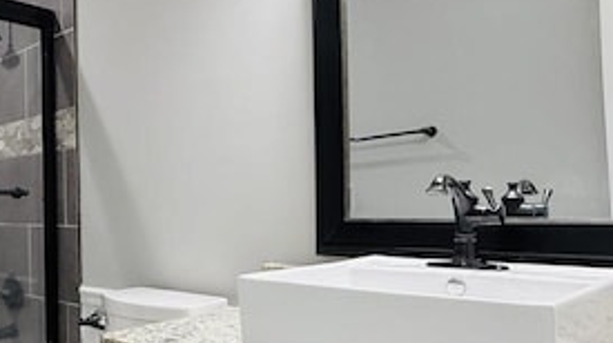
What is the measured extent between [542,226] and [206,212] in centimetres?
87

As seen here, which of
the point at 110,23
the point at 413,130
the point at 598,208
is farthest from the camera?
the point at 110,23

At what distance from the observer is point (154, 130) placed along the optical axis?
178 cm

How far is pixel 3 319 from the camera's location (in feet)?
6.92

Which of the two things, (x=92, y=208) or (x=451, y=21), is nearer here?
(x=451, y=21)

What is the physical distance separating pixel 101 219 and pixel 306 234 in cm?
90

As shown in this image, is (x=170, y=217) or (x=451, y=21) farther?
(x=170, y=217)

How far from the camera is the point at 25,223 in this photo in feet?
6.94

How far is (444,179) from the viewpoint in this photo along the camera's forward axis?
1.08 m

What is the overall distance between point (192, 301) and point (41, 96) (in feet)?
3.80

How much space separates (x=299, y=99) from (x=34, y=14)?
1.32 m

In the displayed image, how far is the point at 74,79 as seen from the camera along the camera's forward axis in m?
2.07

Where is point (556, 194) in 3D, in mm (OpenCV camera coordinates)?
(438, 48, 1147)

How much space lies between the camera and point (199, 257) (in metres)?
1.64

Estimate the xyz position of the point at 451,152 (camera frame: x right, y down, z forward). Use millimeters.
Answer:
(282, -35, 1258)

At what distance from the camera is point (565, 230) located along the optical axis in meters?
1.12

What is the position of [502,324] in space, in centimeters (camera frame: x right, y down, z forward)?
(22, 18, 70)

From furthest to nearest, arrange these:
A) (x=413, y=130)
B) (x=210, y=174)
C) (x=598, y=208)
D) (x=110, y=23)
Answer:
(x=110, y=23) → (x=210, y=174) → (x=413, y=130) → (x=598, y=208)

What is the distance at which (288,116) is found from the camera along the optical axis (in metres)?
1.46

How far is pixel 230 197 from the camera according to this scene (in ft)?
5.16

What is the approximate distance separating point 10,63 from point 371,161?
1602 millimetres

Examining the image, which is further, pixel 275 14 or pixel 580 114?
pixel 275 14

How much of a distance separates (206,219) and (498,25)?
88 cm
